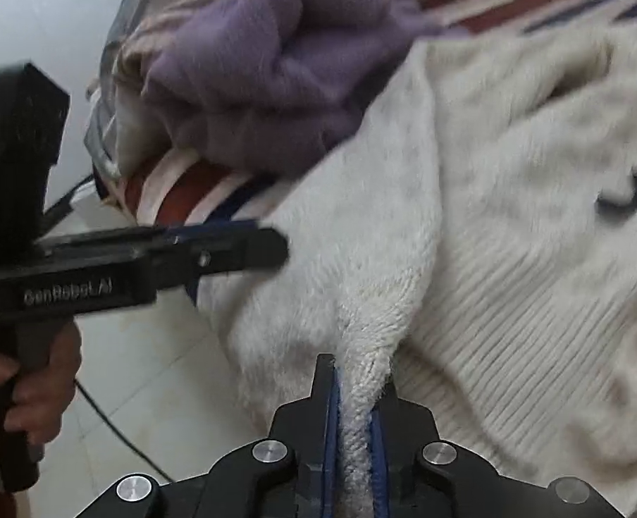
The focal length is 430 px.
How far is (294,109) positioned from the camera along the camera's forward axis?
0.866 feet

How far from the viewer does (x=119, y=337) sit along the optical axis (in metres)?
1.124

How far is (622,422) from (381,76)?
10.95 inches

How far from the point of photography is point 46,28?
5.101ft

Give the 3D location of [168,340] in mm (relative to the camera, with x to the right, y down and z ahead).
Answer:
(-382, 205, 1040)

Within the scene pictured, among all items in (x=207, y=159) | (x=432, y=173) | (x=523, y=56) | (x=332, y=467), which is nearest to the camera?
(x=332, y=467)

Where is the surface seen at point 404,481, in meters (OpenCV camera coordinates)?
(0.016, 0.044, 0.076)

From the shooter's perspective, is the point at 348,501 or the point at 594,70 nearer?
the point at 348,501

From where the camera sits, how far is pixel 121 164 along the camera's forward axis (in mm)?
490

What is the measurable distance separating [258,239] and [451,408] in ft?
0.338

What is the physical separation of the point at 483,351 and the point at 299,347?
0.067 m

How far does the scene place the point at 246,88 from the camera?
253 mm

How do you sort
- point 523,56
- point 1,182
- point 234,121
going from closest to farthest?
point 1,182, point 523,56, point 234,121

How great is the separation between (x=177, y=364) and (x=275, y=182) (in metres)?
0.789

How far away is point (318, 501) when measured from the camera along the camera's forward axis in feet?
0.238

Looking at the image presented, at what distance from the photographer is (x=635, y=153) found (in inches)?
6.90

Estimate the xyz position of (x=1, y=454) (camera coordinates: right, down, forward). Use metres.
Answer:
(-0.161, 0.097, 0.158)

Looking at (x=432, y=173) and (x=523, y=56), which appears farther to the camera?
(x=523, y=56)

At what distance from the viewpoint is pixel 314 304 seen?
15.6cm

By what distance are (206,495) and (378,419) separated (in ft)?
0.144

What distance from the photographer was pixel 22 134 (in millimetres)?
145

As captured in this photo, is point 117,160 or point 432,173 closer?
point 432,173

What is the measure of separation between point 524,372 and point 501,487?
7.7 cm
